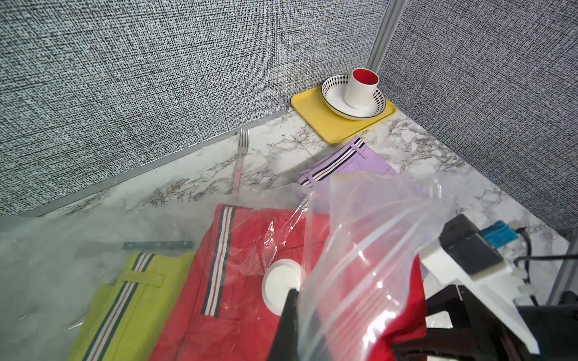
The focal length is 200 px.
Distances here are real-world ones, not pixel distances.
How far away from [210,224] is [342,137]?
1.303ft

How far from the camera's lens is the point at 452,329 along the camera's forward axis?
0.16m

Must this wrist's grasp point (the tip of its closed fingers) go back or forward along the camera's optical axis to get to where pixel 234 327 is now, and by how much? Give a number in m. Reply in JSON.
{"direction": "forward", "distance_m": 0.136}

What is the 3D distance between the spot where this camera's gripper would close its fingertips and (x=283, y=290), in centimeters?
16.6

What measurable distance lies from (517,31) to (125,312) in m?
0.87

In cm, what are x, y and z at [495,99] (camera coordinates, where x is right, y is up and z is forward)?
(52.8, 21.1, 53.1)

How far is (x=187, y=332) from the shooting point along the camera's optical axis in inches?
8.79

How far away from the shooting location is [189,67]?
40.9 centimetres

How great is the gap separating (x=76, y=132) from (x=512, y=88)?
953 millimetres

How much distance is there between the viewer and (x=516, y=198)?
1.901 feet

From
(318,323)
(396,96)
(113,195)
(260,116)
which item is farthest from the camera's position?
(396,96)

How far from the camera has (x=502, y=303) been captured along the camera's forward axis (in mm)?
149

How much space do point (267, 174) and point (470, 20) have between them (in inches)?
24.65

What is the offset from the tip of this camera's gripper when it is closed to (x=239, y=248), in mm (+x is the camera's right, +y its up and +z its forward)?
(-75, -31, 175)

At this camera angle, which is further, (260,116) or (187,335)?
(260,116)

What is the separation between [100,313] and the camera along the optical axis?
23.3cm

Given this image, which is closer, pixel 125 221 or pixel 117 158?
pixel 125 221

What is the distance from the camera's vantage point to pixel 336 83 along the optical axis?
66.0 centimetres

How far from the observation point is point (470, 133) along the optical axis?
1.983 ft

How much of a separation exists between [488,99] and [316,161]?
495mm

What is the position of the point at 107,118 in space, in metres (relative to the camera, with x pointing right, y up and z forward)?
(-0.352, 0.116, 0.378)

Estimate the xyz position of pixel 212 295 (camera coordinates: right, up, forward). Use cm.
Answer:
(-10.0, -12.6, 24.2)

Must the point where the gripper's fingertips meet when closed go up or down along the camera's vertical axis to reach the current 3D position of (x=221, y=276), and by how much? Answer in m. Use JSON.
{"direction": "down", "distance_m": 0.059}

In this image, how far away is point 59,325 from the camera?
29.2cm

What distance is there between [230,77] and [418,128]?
0.57 meters

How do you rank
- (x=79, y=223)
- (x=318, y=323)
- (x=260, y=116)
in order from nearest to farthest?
(x=318, y=323)
(x=79, y=223)
(x=260, y=116)

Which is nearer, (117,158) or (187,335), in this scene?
(187,335)
